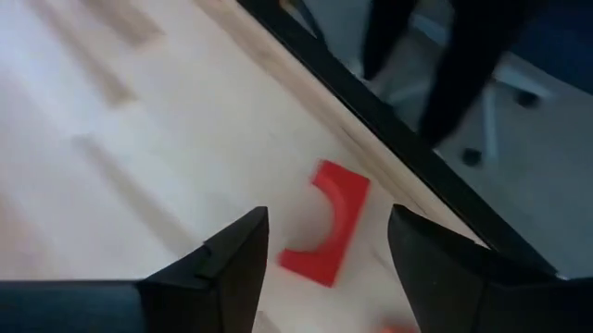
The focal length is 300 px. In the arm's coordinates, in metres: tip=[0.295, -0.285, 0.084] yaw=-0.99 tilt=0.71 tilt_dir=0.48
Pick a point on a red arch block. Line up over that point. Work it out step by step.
Red arch block: at (343, 184)
Going straight down, the gripper lands at: (306, 245)
Error right in the image ≈ 0.022 m
Error up in the image ≈ 0.036 m
Image right, in the arm's axes = (cos(yaw), sin(yaw)) = (cos(-0.99), sin(-0.99)) = (0.549, -0.836)
Image up, in the arm's axes = (-sin(yaw), cos(yaw)) = (0.836, 0.549)
Move = error right × image right + error up × image up = 0.022 × (0.549, -0.836) + 0.036 × (0.836, 0.549) = (0.042, 0.001) m
Goal = tip + move = (0.295, -0.285) + (0.042, 0.001) = (0.337, -0.284) m
Length of the move = √(0.042² + 0.001²) = 0.042 m
Lined up to begin with (within 0.02 m)? 0.042 ≥ 0.02, so no
